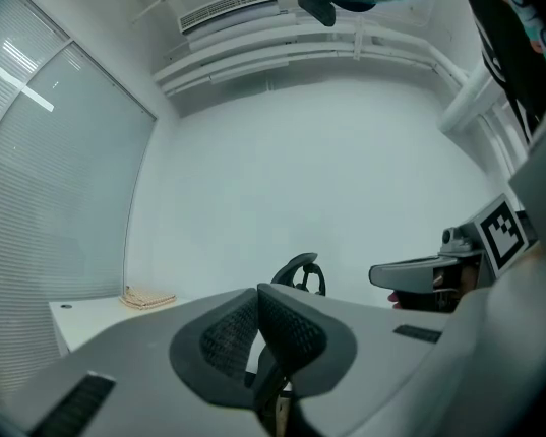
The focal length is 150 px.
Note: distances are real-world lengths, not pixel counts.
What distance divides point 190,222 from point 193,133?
94.5 cm

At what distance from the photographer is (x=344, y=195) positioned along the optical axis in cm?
96.4

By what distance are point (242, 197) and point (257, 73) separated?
156.7cm

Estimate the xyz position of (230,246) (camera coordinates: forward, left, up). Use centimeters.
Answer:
(101.4, 29.0, -19.4)

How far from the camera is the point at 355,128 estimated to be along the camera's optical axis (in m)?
1.042

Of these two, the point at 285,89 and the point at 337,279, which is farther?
the point at 285,89

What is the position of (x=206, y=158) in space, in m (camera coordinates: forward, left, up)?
(1.209, 0.575, 0.535)

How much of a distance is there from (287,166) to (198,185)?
0.734 m

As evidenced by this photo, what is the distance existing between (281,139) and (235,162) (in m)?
0.405

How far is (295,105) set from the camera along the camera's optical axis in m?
1.176

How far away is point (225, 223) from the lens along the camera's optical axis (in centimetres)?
105.5

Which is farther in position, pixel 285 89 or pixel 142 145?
pixel 285 89

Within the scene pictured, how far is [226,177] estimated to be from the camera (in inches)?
44.57

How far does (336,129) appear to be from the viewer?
1066 mm

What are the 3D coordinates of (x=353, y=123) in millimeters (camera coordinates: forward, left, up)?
(1053, -664, 752)

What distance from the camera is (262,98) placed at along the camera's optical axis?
1259mm

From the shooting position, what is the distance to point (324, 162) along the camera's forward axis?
1.028 m

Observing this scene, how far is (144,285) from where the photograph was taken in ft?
3.208

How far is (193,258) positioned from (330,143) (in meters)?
1.341

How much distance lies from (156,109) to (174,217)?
44.62 inches
